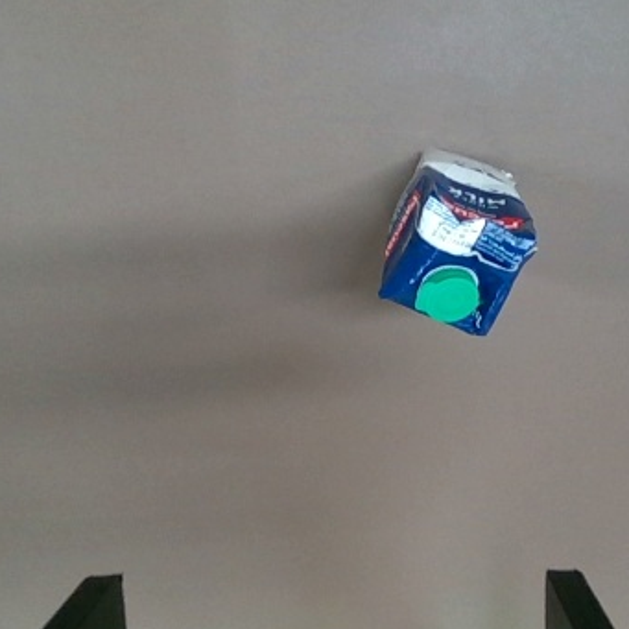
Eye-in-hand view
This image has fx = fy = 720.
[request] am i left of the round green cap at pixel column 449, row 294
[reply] yes
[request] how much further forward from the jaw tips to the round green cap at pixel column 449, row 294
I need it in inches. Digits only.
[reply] 9.0
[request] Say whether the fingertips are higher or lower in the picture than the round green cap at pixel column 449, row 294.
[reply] lower
